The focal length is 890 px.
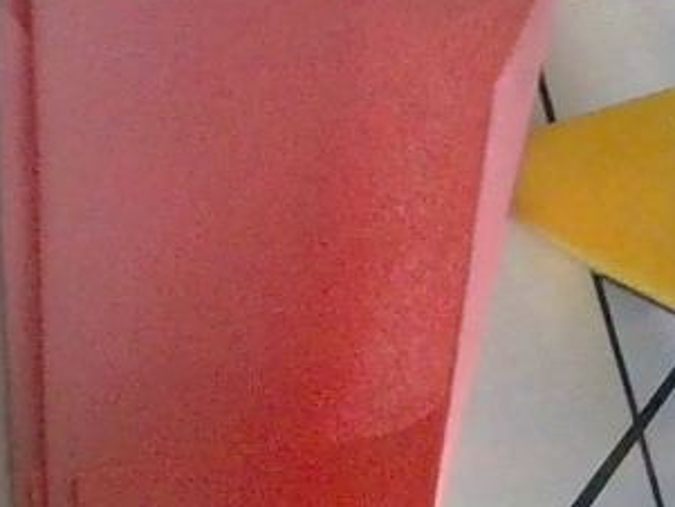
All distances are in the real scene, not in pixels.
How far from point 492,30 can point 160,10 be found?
75 millimetres

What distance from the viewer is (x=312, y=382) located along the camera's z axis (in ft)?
0.366

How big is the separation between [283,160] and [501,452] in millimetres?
61

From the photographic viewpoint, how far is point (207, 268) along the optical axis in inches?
4.04

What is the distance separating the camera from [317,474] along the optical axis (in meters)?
0.109

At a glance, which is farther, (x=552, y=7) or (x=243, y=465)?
(x=552, y=7)

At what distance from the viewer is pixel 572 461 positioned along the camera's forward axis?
0.516 ft

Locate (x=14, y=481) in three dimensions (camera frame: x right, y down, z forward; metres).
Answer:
(-0.029, 0.021, 0.080)

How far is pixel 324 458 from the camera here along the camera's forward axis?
111 millimetres

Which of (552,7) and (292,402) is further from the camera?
(552,7)

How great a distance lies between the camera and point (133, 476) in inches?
3.57

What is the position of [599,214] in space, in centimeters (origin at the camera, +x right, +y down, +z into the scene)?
(4.4, -0.7, 14.9)

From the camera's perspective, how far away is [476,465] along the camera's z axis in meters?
0.134

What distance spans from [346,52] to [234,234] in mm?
36

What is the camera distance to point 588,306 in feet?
0.563

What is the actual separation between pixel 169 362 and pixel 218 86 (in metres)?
0.033

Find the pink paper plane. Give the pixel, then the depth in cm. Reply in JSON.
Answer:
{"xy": [256, 243], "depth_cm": 10.9}

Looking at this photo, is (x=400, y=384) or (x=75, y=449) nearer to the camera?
(x=75, y=449)
